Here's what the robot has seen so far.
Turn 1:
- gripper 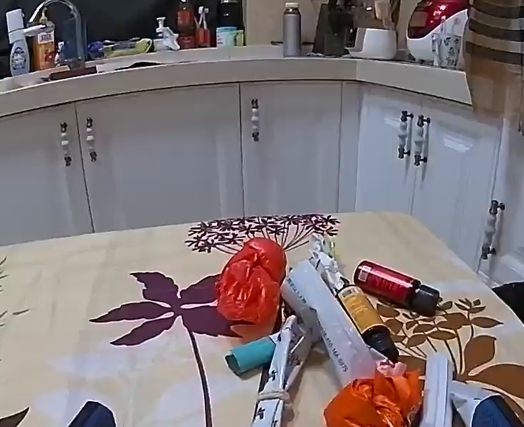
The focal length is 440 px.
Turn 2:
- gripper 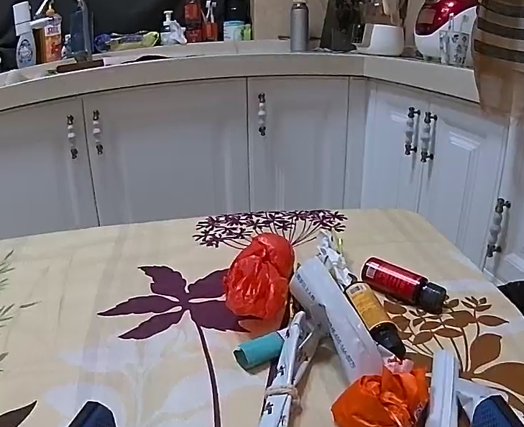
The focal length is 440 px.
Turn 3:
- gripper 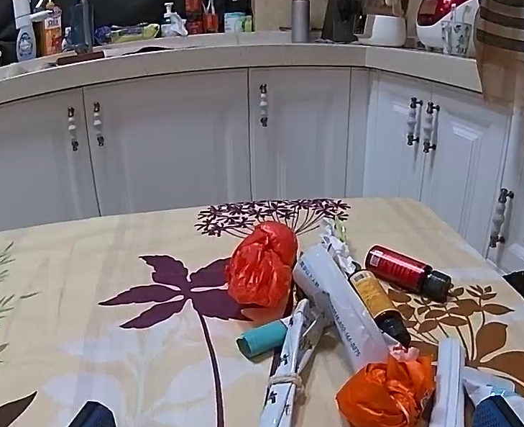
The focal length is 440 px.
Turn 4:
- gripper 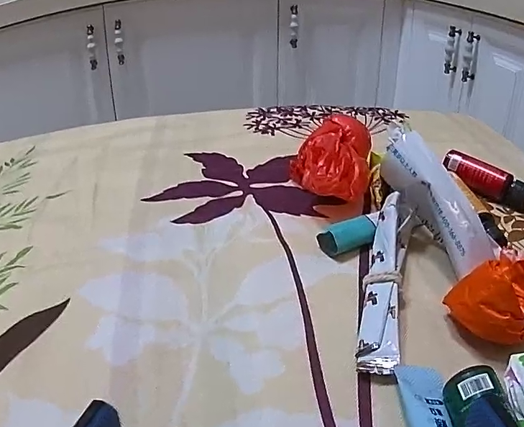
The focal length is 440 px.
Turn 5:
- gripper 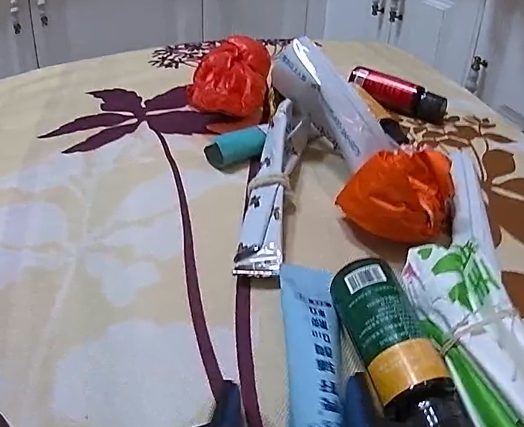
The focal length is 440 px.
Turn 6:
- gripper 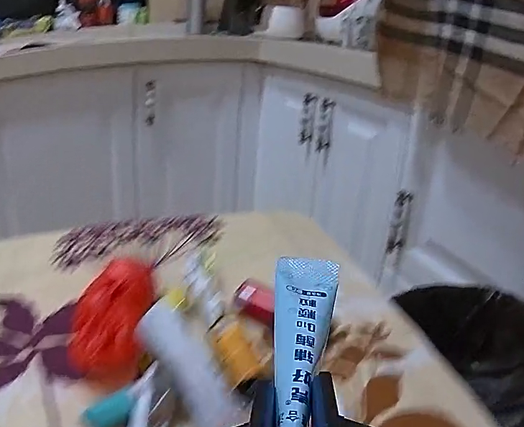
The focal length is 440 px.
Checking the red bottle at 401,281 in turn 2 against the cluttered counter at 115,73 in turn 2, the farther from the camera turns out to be the cluttered counter.
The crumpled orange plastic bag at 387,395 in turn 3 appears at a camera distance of 194 millimeters.
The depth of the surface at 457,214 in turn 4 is 212 millimeters.
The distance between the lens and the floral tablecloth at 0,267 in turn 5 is 171 millimeters.
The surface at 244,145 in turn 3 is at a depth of 1212 millimeters.
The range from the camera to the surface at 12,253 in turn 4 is 251 millimeters.
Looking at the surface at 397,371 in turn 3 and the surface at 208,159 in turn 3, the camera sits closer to the surface at 397,371 in turn 3.
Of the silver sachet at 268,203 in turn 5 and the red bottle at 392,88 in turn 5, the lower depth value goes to the silver sachet.
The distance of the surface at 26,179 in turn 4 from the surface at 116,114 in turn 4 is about 807 millimeters.
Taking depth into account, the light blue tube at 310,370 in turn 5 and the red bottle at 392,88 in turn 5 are 227 millimeters apart.
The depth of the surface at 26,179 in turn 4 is 347 millimeters.
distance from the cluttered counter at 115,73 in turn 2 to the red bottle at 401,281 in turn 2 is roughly 941 millimeters
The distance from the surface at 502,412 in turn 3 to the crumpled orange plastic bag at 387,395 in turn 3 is 112 millimeters.
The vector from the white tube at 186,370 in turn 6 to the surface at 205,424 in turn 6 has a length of 28 millimeters.
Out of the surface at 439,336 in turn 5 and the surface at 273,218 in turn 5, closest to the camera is the surface at 439,336 in turn 5.
